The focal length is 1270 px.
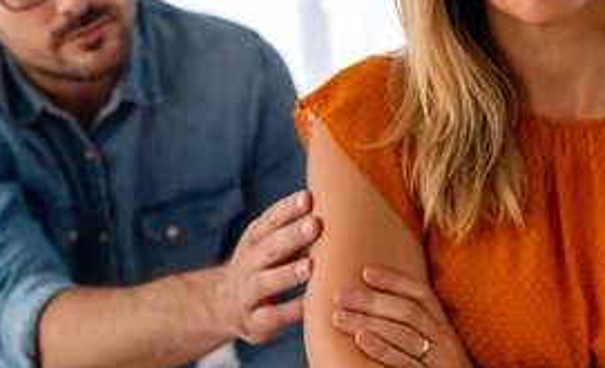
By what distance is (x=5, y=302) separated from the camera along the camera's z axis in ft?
5.08

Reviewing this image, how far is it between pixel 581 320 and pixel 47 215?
845mm

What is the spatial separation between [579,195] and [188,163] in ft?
2.31

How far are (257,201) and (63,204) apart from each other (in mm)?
261

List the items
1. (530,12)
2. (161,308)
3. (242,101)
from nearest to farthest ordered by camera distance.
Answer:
1. (530,12)
2. (161,308)
3. (242,101)

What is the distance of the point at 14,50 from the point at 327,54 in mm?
1037

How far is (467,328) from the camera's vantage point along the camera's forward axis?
44.2 inches

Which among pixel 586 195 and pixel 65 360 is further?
pixel 65 360

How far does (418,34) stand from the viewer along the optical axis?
3.89ft

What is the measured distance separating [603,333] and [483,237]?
0.43ft

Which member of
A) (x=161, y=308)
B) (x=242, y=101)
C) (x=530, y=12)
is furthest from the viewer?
(x=242, y=101)

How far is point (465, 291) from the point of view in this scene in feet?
3.69

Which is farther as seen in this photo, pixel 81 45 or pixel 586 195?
pixel 81 45

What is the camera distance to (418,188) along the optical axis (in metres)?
1.14

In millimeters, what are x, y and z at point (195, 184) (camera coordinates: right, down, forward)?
(-145, 0, 1717)

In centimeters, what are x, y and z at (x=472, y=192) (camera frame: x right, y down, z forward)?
(15, 1, 110)

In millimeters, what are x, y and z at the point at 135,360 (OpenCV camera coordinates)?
(-193, 203, 1472)

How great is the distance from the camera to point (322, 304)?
1.10 m

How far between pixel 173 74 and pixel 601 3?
0.72m

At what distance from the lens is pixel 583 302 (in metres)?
1.11

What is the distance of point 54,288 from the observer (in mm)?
1507

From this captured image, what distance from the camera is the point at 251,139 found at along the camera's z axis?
5.60 feet

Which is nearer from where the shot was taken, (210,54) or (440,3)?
(440,3)
